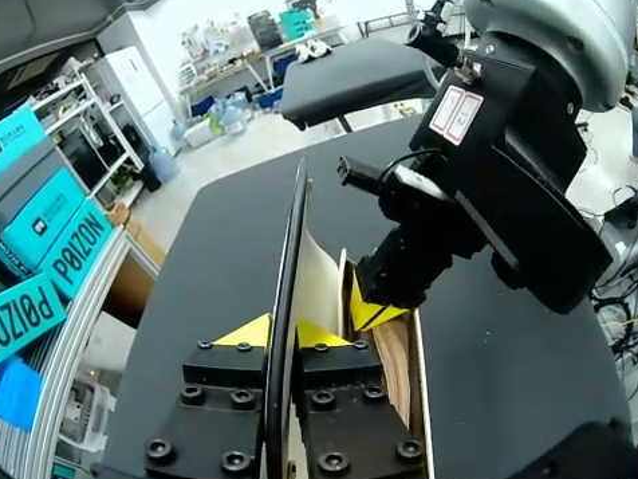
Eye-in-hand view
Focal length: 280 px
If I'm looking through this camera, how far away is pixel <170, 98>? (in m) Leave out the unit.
3.838
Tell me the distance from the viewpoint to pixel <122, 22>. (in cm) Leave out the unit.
280.1
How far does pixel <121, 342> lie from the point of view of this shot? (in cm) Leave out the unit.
96.7
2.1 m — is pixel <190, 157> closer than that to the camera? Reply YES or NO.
NO
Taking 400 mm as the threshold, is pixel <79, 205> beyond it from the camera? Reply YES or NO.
YES
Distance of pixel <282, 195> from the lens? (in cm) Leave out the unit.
58.9
